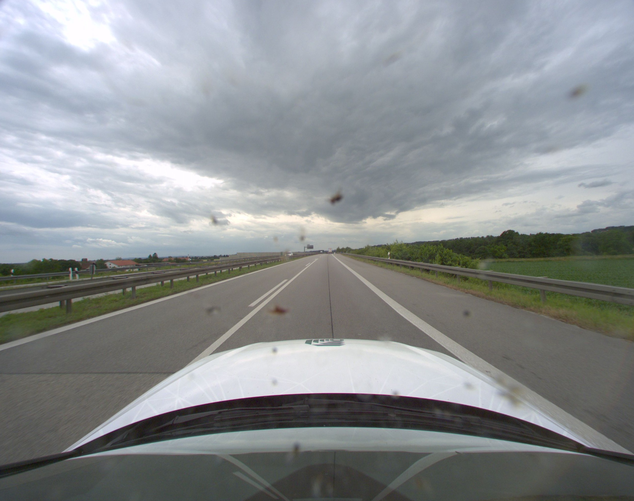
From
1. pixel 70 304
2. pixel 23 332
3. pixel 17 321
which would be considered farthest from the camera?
pixel 70 304

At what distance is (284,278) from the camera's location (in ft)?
44.9

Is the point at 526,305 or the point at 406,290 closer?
the point at 526,305

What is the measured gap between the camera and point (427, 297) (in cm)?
753

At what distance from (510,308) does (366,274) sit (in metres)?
9.32

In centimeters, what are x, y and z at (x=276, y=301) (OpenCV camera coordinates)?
(-134, 156, 711)

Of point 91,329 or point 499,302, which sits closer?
point 91,329

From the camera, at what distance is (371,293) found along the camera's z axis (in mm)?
8403

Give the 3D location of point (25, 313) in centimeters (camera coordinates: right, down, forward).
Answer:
(-781, 168, 627)

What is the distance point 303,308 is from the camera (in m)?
6.35

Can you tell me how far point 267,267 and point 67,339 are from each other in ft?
62.3

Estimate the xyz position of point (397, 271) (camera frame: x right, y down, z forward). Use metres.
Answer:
(5.22, 1.52, 16.31)

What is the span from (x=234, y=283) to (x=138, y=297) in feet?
12.7

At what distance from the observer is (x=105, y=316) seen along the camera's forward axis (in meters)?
5.74

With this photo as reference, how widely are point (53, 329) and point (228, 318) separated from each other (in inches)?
134

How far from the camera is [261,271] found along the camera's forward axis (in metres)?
18.6

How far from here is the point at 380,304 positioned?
262 inches

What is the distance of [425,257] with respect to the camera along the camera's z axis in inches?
860

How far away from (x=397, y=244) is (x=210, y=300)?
85.6 feet

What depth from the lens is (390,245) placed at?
30.7m

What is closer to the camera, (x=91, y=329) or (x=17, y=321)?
(x=91, y=329)

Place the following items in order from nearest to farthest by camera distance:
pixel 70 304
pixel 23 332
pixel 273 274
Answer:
1. pixel 23 332
2. pixel 70 304
3. pixel 273 274

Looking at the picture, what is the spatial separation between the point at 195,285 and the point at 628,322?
13.4 meters
